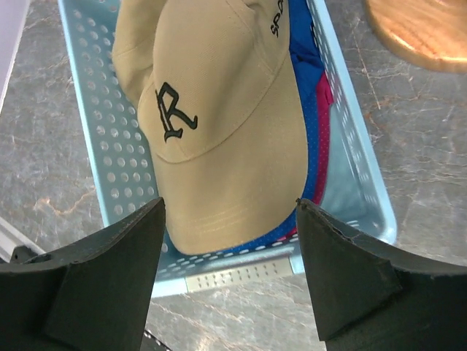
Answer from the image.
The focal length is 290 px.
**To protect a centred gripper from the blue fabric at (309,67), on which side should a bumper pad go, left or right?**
Right

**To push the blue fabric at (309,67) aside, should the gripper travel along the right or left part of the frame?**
Right

